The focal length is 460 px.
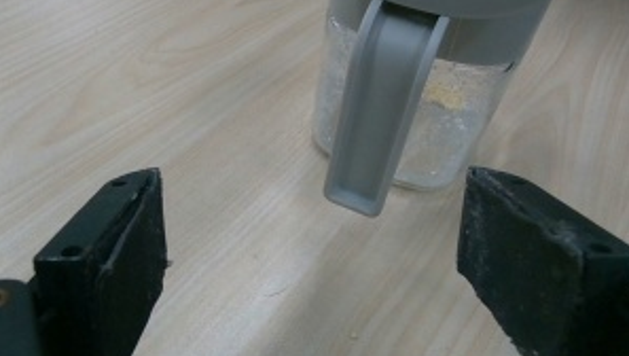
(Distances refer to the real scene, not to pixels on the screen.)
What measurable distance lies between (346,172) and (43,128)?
15.1cm

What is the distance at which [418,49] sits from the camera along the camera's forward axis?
0.426 ft

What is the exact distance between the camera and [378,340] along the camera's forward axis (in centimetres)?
16.1

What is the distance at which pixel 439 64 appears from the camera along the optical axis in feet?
0.511

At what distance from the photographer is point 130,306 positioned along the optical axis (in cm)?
7.8

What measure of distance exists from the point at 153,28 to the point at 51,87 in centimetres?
7.3

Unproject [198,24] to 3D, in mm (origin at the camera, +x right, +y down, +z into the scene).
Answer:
(-73, -96, 280)

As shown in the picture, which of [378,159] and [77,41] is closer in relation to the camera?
[378,159]

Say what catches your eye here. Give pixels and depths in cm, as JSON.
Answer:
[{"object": "jar", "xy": [405, 121], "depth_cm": 14.0}]

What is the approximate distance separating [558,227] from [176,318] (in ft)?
0.413

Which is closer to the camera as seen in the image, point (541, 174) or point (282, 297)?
point (282, 297)

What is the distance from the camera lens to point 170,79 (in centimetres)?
24.2

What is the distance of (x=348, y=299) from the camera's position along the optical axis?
0.170 meters

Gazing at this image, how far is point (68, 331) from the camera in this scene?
6.6 cm

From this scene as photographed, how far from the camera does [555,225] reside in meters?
0.076

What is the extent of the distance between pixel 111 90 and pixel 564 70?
258mm

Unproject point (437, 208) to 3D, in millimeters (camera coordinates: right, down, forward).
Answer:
(52, 13, 202)

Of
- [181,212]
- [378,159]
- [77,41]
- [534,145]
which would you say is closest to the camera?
[378,159]
